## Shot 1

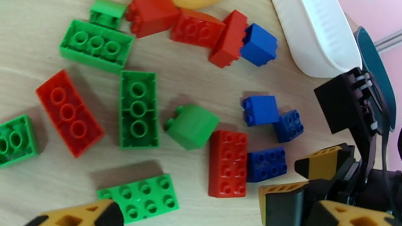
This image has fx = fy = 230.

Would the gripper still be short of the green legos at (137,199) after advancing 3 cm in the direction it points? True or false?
true
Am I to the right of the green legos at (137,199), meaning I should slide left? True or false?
true
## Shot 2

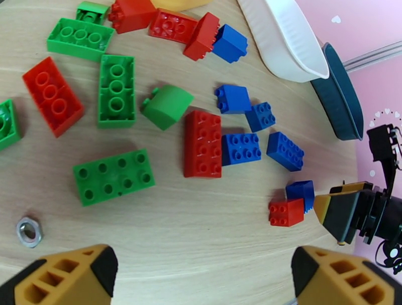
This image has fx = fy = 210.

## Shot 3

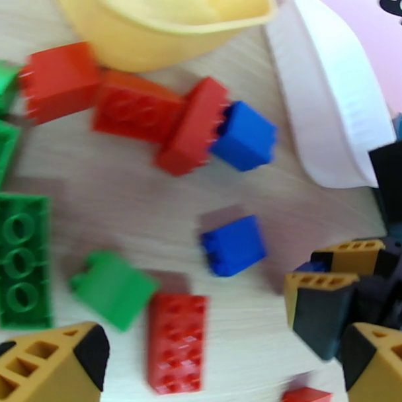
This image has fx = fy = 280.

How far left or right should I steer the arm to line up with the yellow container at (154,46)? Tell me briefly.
Something like 4.0 cm left.
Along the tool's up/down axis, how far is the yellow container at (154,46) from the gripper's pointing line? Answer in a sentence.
Nudge it 10.3 cm up.
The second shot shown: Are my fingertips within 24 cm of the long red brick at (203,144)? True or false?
true
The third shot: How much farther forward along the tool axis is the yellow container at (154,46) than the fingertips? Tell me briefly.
About 10.4 cm, forward only.
